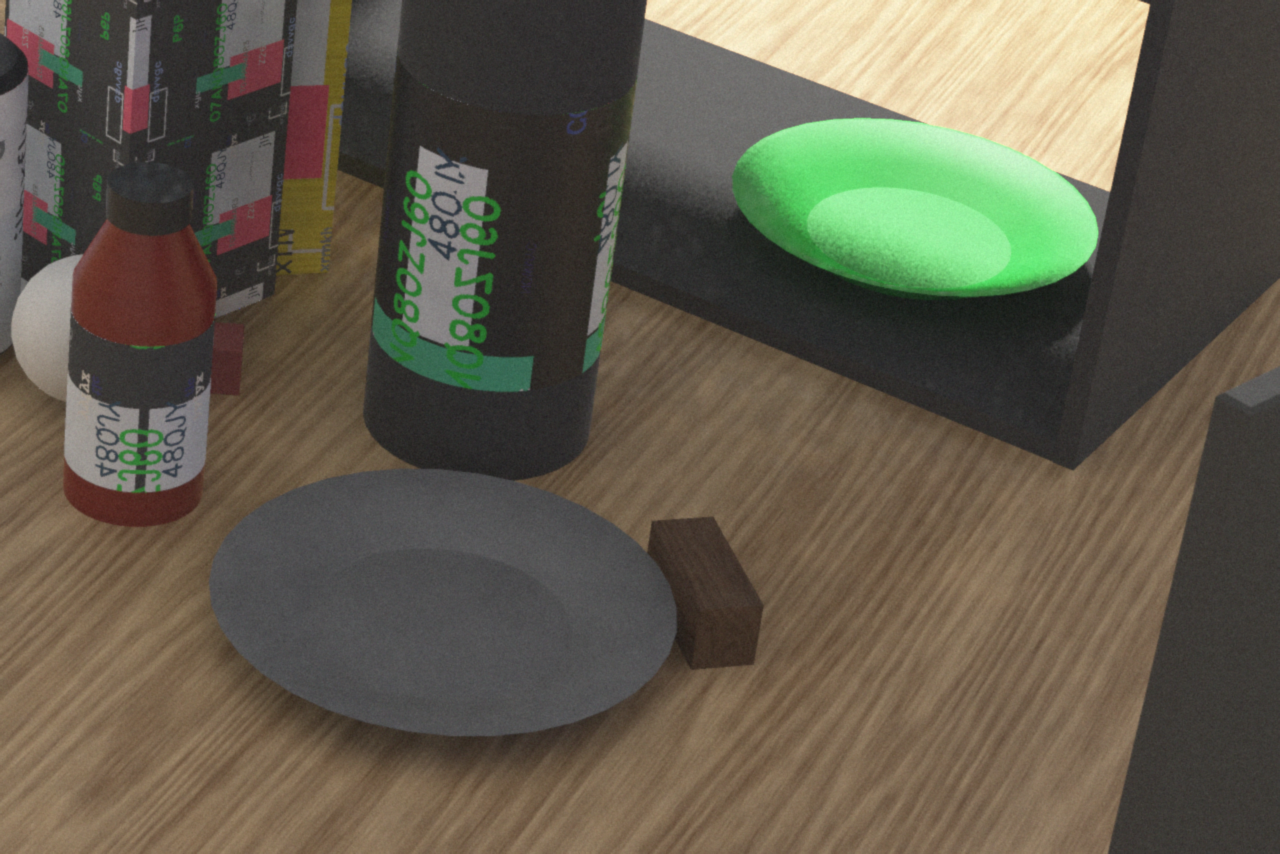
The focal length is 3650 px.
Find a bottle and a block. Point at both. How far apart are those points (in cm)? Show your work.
Bottle: pixel (140, 355), depth ≈ 128.1 cm
Block: pixel (707, 593), depth ≈ 128.0 cm
Difference in the image plane ≈ 21.6 cm
Depth difference = 128.1 - 128.0 = 0.1 cm
Total distance = √(difference in the image plane² + depth difference²) = √(21.6² + 0.1²) = 21.6 cm
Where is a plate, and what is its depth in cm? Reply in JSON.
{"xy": [914, 208], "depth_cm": 157.7}
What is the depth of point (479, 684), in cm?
125.4
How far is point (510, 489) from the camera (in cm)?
134.3
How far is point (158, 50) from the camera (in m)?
1.358
